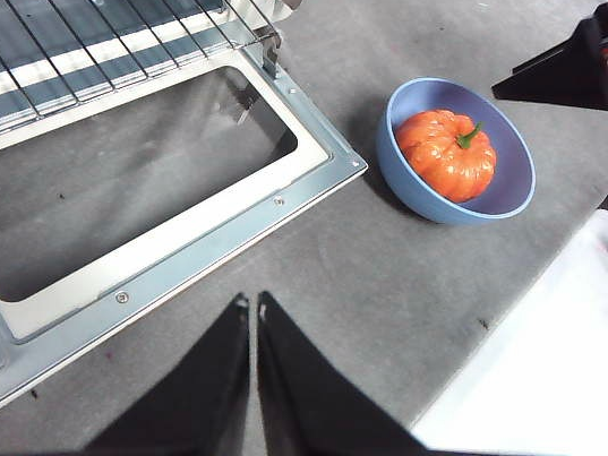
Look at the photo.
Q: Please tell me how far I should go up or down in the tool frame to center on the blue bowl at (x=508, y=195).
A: down 8.3 centimetres
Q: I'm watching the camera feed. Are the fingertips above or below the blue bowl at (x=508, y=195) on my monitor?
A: below
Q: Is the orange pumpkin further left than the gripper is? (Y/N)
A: N
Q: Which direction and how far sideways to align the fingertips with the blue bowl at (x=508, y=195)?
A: right 20.7 centimetres
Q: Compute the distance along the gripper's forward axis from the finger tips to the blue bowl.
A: 27.6 centimetres
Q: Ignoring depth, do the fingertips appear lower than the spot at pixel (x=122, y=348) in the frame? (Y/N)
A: N
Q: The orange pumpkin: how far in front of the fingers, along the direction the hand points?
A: 27.8 centimetres
